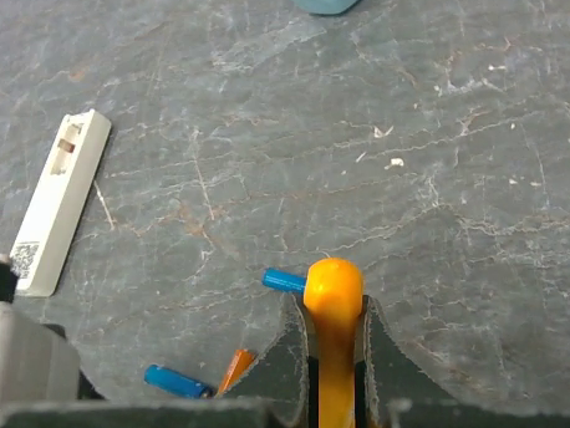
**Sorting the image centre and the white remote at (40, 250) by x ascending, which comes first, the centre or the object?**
the object

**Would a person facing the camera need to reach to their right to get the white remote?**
yes

